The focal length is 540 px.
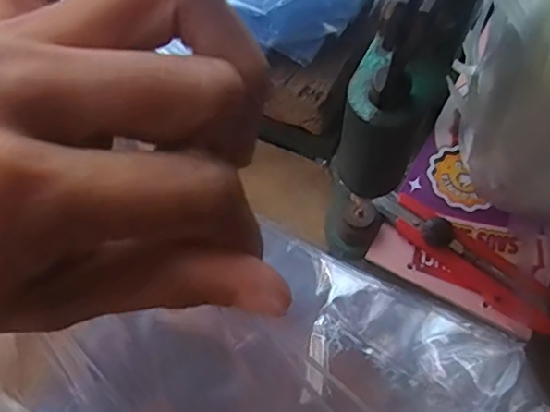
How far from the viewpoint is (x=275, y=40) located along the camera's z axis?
39.2 centimetres

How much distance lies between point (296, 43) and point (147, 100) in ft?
1.045

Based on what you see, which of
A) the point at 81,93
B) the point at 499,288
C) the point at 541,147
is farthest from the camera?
the point at 499,288

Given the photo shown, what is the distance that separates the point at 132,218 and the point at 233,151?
1.18 inches

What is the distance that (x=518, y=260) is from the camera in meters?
0.393

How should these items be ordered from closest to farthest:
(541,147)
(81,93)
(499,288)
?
(81,93)
(541,147)
(499,288)

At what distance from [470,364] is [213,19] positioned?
1.075 feet

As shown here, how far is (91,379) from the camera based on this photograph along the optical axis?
1.309ft

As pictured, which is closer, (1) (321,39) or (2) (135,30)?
(2) (135,30)

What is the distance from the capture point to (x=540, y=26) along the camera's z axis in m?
0.272

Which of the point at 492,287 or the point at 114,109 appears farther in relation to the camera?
the point at 492,287

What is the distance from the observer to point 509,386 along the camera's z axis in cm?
34.6

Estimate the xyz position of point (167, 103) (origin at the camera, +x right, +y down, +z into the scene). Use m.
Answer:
(-0.020, -0.019, 0.104)

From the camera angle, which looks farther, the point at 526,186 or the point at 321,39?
the point at 321,39

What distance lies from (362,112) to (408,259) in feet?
0.568

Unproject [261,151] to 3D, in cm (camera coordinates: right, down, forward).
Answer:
(-1.2, -4.7, 47.0)

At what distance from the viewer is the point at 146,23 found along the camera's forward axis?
11.2 cm

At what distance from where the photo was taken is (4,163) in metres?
0.088

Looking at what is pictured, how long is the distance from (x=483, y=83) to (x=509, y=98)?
22mm

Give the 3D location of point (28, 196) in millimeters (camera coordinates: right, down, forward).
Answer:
(-40, -2, 90)

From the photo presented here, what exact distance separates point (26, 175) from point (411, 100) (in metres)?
0.196

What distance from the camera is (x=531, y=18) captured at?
27.6 centimetres

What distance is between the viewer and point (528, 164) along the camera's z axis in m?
0.315
